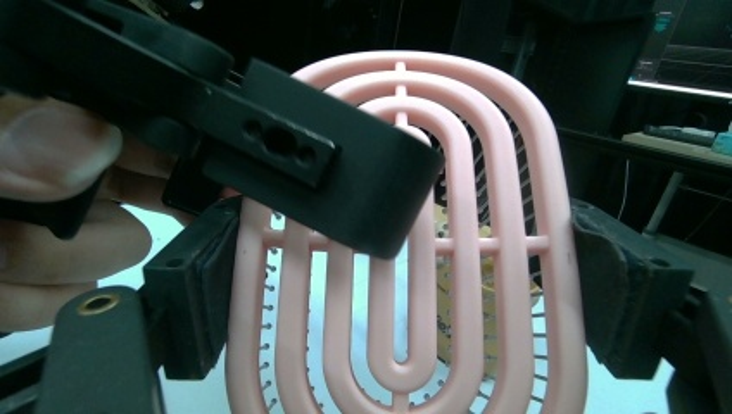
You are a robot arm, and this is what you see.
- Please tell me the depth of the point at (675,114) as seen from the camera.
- 55.4 inches.
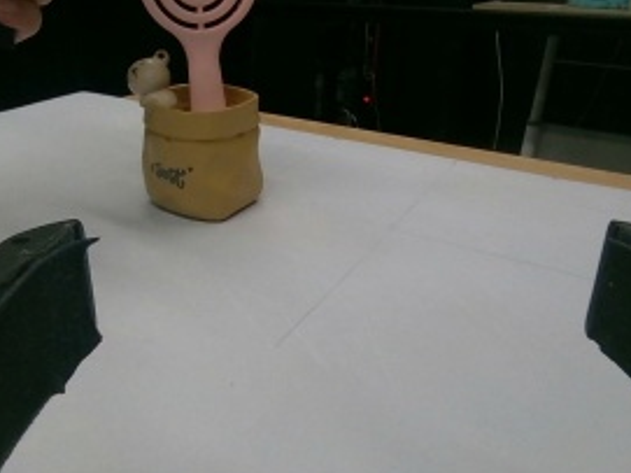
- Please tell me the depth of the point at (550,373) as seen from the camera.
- 8.6 inches.
